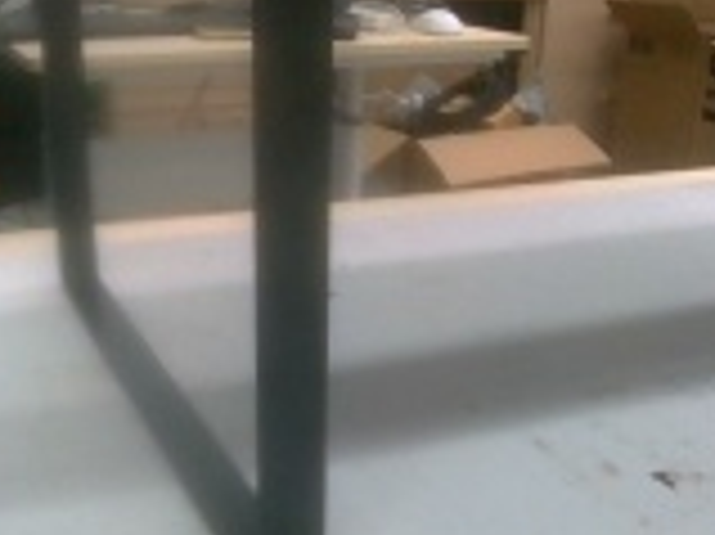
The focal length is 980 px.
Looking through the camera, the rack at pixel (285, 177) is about 17.3 cm away.
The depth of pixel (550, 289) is 39.4 cm.
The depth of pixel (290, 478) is 19.1 cm.
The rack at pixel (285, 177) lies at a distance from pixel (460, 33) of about 147.4 cm.
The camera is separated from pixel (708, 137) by 253.3 cm.
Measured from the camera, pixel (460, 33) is 159.1 cm away.
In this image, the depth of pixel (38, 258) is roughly 39.6 cm.
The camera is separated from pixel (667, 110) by 263.7 cm.
